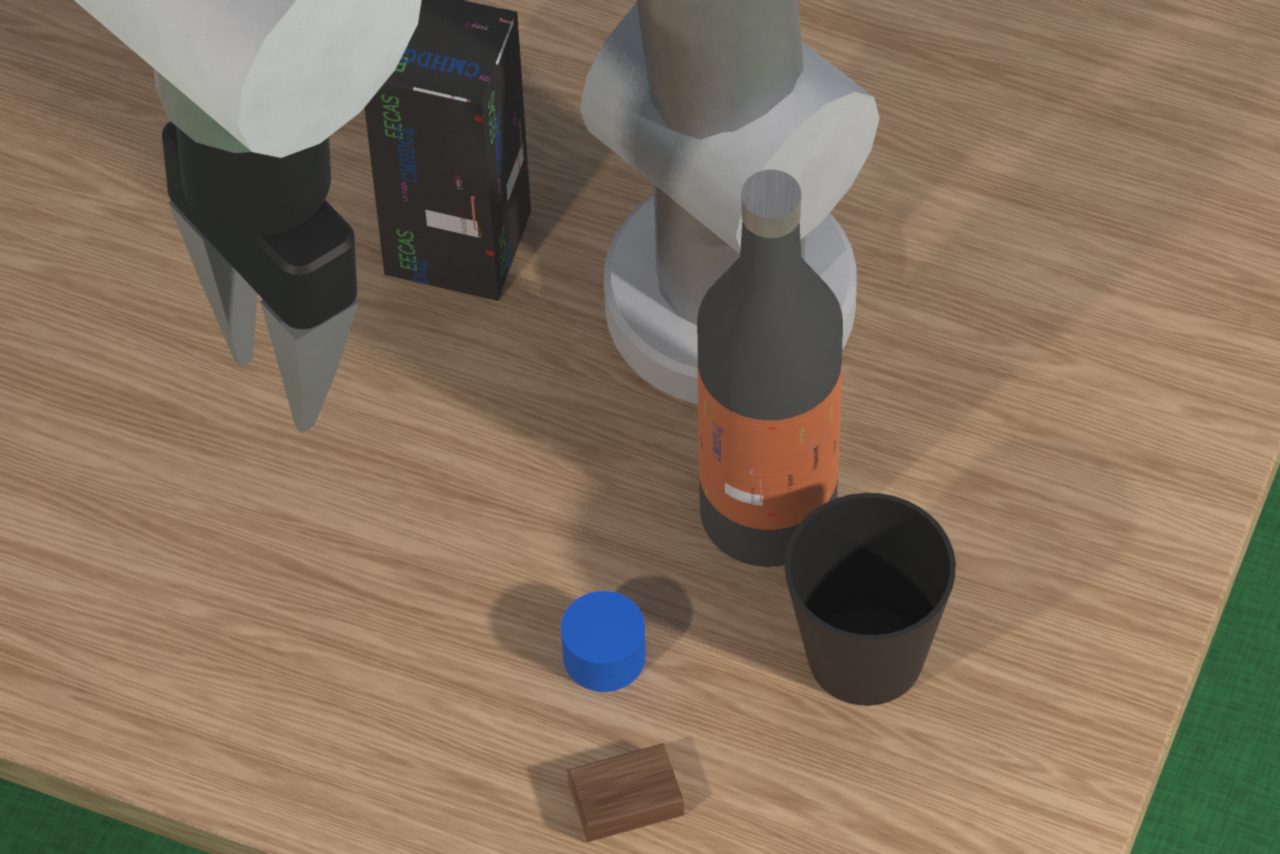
In this image, the depth of pixel (806,524) is roughly 7.8ft.
The distance from the camera to the block seen at (625,792) is 7.8ft.
Going straight from pixel (1004,529) to the block seen at (625,792) covers 0.9ft.
